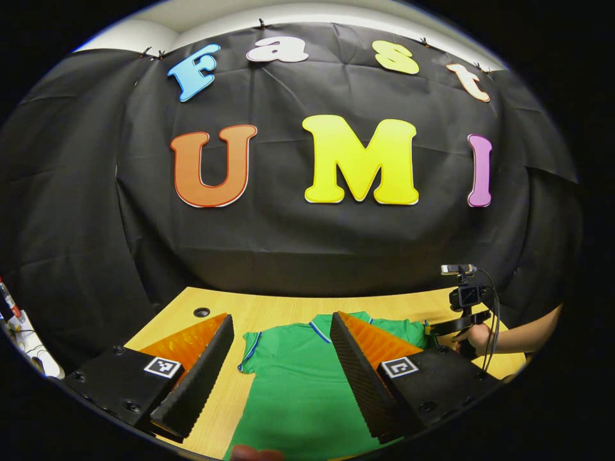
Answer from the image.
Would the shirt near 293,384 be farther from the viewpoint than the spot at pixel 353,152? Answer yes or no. no
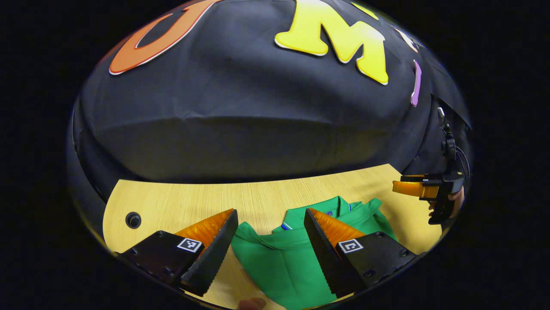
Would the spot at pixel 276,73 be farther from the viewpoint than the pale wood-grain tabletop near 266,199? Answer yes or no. no
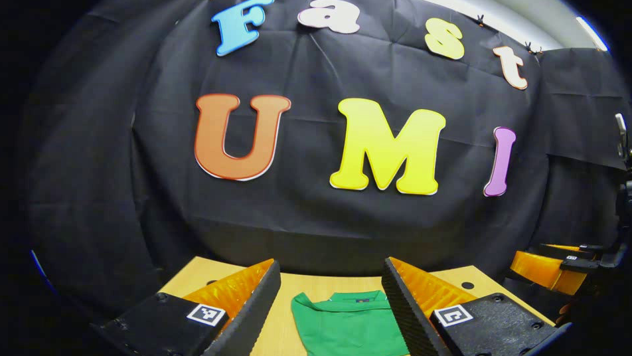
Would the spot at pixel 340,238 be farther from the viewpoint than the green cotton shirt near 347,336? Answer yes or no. yes
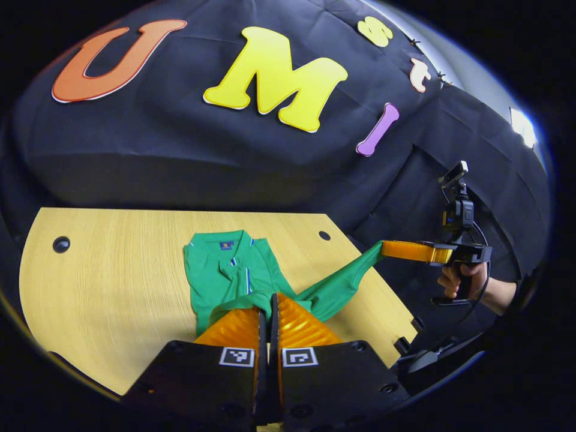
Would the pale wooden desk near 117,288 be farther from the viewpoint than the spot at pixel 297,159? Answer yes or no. no
